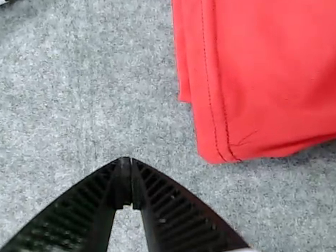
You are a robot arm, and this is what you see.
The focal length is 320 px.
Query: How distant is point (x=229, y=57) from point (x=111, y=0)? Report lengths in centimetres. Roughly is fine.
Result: ~9 cm.
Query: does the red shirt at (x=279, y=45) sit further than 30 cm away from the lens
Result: No.
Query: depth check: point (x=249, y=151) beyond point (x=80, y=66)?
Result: No.
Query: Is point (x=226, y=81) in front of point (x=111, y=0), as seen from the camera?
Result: Yes.
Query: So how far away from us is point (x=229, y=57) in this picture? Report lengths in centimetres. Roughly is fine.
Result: ~18 cm.
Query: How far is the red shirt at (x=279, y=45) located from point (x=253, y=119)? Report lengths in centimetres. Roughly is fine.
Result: ~4 cm.
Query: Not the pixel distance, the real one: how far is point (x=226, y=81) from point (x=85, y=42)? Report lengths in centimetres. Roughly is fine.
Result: ~10 cm.
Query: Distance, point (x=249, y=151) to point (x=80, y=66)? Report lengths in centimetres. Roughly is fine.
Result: ~12 cm.
